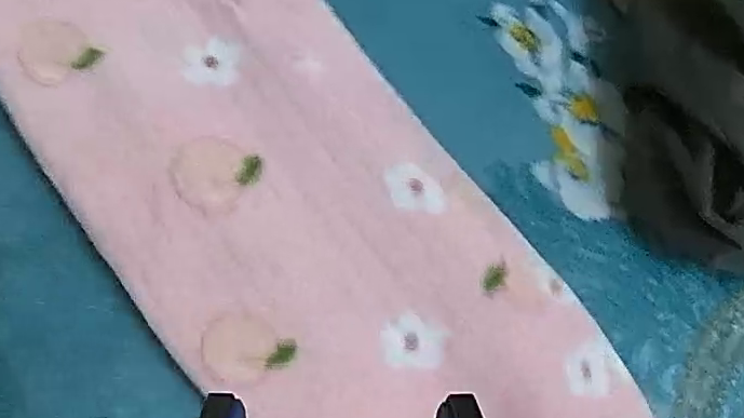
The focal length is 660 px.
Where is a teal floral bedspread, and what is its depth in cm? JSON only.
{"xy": [79, 291], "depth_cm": 34.4}
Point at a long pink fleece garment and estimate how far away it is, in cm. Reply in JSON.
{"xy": [295, 193], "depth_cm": 36.7}
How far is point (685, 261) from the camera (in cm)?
40.8
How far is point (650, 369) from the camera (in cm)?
39.5
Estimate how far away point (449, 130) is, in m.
0.393
